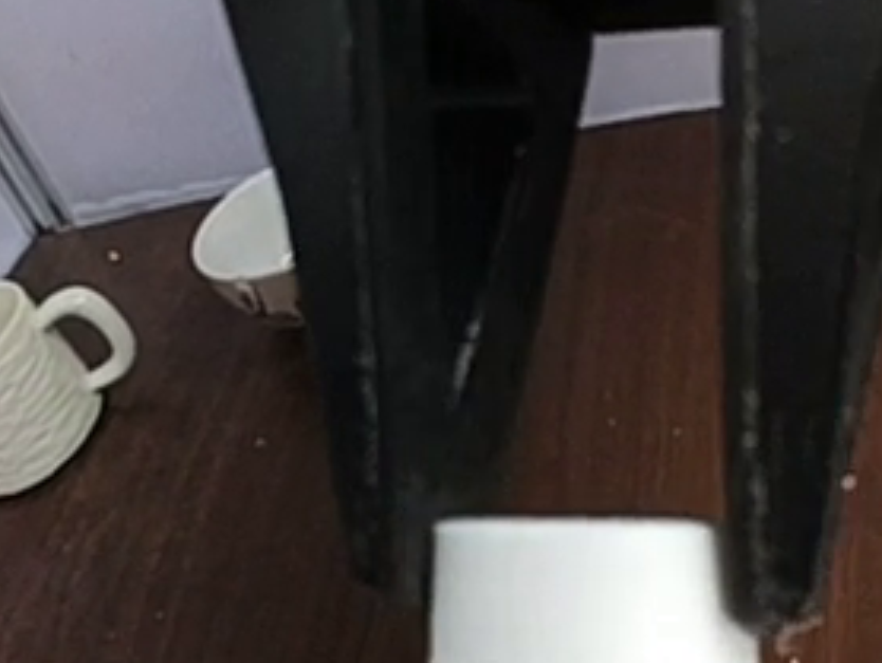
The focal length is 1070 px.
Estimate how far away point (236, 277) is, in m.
0.525
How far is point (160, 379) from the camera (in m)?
0.592
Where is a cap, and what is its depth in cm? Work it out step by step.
Pixel: (559, 610)
Endpoints: (432, 619), (727, 615)
Apparent span = √((727 - 432)² + (619 - 615)²) = 295 px
True span ≈ 2.3 cm
Distance from the camera = focal length × true span / apparent span = 1070 × 2.3 / 295 = 8.3 cm
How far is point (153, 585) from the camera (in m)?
0.474
